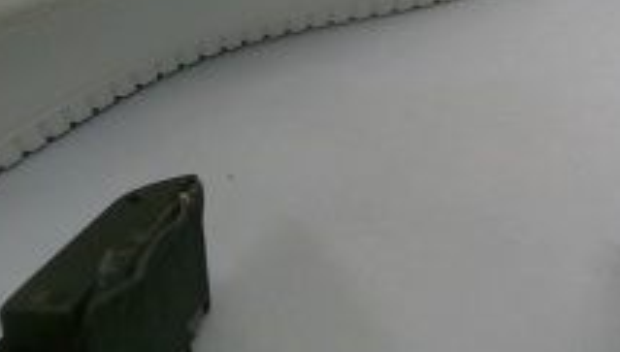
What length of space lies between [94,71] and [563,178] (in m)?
0.092

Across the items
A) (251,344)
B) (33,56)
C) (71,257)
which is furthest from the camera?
(33,56)

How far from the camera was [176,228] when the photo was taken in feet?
0.259

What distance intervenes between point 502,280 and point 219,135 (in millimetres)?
62

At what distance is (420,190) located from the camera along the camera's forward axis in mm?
116

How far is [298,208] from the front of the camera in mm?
117

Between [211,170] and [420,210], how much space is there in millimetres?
40

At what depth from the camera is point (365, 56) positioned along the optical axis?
140 millimetres

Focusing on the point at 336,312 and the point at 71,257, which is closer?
the point at 71,257

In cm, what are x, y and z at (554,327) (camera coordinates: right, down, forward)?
(3.9, 2.4, 9.7)

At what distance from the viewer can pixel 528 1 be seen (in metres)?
0.146

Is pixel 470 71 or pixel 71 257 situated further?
pixel 470 71

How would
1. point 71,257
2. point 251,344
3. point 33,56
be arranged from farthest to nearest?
point 33,56, point 251,344, point 71,257

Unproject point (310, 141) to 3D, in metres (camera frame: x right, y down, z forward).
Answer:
(0.000, -0.007, 0.126)

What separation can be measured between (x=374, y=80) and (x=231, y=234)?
4.7 cm

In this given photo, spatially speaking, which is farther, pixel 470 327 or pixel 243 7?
pixel 243 7

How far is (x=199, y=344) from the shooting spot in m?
0.094

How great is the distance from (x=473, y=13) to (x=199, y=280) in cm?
9.4

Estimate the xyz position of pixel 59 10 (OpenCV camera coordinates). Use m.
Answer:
(-0.043, -0.029, 0.116)

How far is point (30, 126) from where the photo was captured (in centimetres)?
12.7

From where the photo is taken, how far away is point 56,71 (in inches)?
4.87

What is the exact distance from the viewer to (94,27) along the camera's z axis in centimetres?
12.1

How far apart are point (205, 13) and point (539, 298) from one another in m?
0.084
